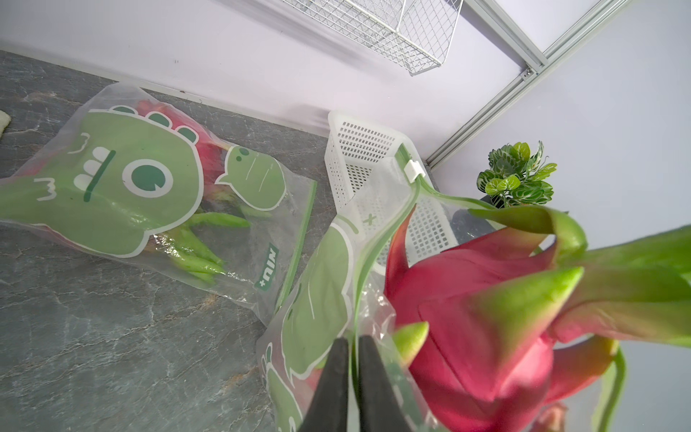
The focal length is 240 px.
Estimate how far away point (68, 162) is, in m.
0.24
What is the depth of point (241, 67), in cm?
48.6
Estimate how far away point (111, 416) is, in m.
0.24
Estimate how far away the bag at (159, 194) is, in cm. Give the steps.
Actual span ≈ 18.6 cm
Edge pixels: (133, 264), (189, 117)
Span in pixels = √((189 - 133)² + (264 - 117)²) = 157 px
Depth = focal length × actual span / span in pixels = 240 × 18.6 / 157 = 28.4 cm
